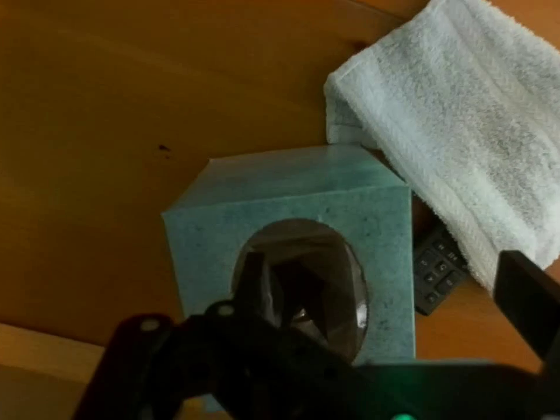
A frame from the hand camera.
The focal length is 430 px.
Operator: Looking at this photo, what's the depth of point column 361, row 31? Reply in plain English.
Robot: Point column 361, row 31 appears at a camera distance of 11.5 inches.
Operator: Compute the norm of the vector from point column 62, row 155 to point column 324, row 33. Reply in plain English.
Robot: Point column 324, row 33 lies at a distance from point column 62, row 155 of about 8.0 inches.
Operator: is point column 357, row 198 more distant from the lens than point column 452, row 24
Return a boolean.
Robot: False
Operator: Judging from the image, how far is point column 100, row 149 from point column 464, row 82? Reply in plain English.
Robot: From point column 100, row 149 to point column 464, row 82 it is 10.4 inches.
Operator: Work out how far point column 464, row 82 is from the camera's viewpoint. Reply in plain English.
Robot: The picture puts point column 464, row 82 at a depth of 11.6 inches.
